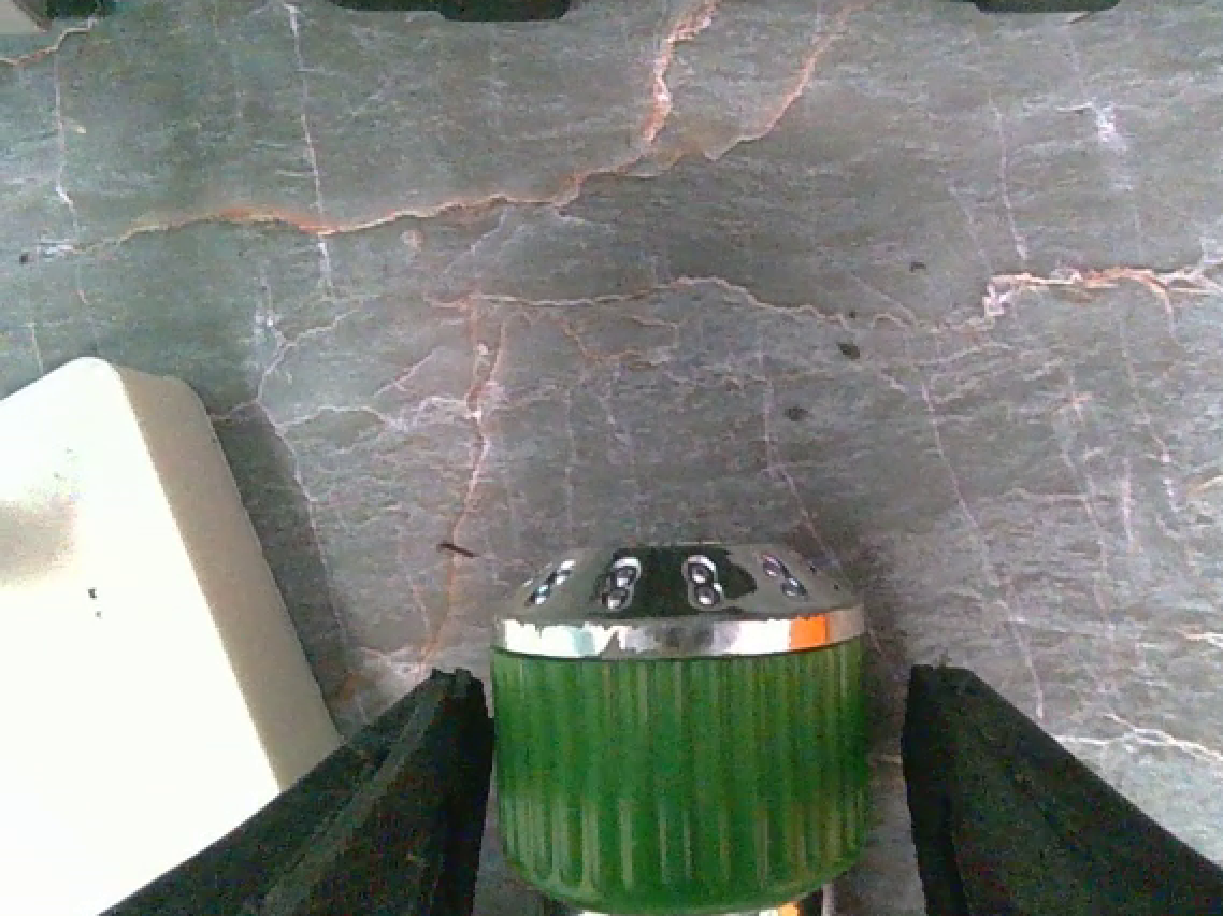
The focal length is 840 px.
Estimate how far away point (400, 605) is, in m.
0.113
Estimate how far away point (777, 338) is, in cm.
11.0
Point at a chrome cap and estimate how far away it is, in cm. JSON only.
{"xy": [671, 605], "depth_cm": 8.2}
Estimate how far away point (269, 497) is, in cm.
11.7
